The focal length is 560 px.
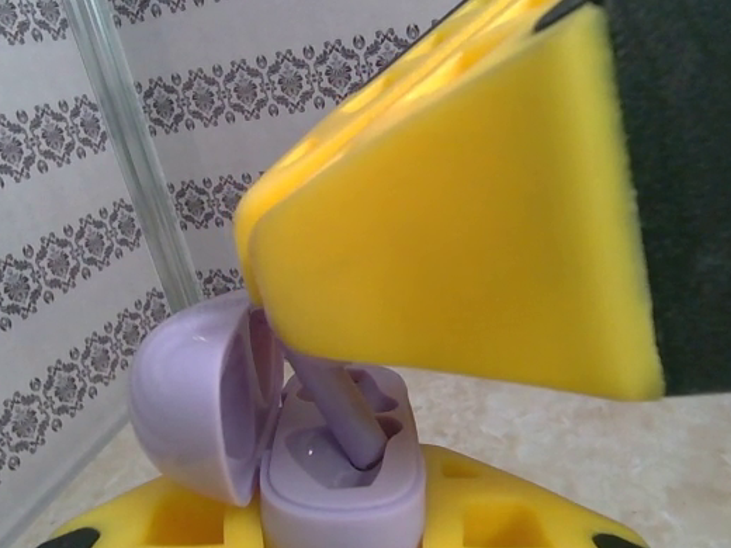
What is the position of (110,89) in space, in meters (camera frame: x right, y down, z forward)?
(-0.319, -0.231, 0.672)

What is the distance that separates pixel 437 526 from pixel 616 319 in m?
0.04

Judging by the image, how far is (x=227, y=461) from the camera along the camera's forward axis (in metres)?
0.07

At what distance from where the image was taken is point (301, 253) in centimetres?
5.7

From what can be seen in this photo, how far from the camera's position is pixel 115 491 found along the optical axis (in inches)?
21.82

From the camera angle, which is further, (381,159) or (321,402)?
(321,402)

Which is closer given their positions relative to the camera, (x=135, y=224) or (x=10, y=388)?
(x=10, y=388)

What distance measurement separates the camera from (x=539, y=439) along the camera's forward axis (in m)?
0.52

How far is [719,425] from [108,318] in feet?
2.20

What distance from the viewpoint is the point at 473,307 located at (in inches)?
2.03

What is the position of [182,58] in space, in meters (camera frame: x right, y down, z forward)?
(-0.221, -0.260, 0.653)

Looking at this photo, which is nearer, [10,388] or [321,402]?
[321,402]

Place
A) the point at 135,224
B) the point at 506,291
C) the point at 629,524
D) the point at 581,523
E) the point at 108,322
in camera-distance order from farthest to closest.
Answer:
the point at 135,224 → the point at 108,322 → the point at 629,524 → the point at 581,523 → the point at 506,291

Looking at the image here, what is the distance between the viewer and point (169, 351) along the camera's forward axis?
69mm

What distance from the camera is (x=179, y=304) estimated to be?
0.80m

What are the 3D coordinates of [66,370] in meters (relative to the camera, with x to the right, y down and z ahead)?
(-0.347, 0.112, 0.624)

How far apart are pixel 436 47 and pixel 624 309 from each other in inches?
1.85

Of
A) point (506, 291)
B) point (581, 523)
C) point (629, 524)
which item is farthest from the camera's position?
point (629, 524)

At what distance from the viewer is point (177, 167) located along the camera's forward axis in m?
0.72

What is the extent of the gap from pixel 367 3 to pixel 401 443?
57.6 centimetres

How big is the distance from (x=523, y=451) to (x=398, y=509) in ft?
1.59

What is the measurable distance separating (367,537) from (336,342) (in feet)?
0.09

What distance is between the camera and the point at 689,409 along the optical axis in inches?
20.66
